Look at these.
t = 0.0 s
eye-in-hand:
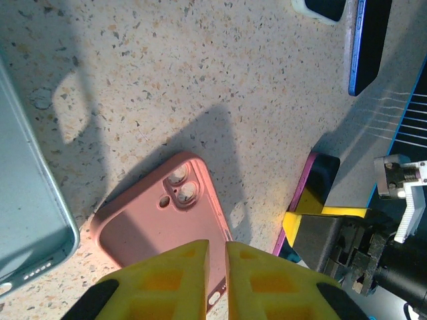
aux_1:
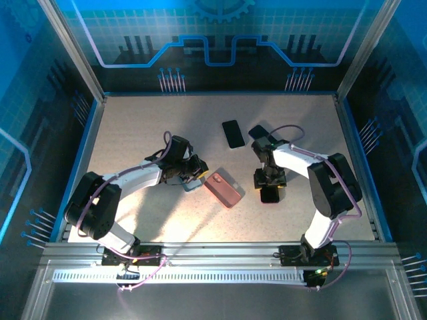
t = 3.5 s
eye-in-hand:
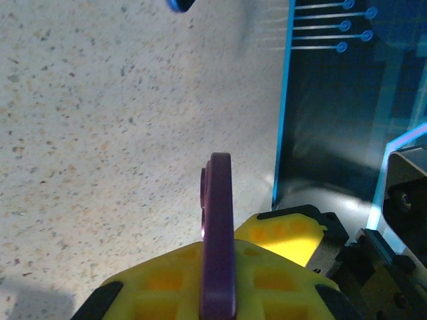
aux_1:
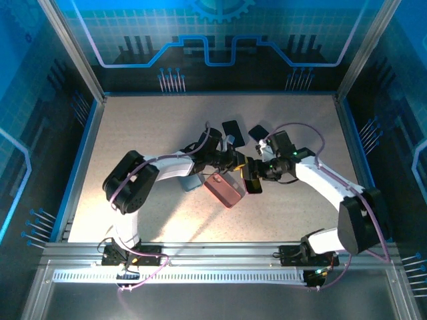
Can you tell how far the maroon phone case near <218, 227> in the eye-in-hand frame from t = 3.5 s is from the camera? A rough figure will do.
About 69 millimetres from the camera.
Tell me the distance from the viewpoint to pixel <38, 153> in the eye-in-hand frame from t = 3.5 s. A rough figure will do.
128 millimetres from the camera.
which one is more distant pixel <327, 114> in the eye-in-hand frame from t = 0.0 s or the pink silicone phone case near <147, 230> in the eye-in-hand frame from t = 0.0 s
That would be pixel <327, 114> in the eye-in-hand frame from t = 0.0 s.
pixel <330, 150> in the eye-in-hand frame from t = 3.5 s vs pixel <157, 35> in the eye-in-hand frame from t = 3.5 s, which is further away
That would be pixel <330, 150> in the eye-in-hand frame from t = 3.5 s.
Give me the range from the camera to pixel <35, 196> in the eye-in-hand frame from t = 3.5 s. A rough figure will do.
Pixel <35, 196> in the eye-in-hand frame from t = 3.5 s sits about 130 millimetres away.
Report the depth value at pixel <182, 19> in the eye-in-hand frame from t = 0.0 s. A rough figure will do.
Maybe 132 millimetres.
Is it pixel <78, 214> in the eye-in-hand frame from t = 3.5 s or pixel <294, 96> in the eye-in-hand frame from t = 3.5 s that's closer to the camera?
Should be pixel <78, 214> in the eye-in-hand frame from t = 3.5 s.
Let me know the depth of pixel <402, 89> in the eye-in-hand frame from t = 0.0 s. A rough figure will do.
It's about 490 millimetres away.
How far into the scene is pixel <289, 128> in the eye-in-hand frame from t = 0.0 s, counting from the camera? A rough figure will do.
Its depth is about 239 millimetres.
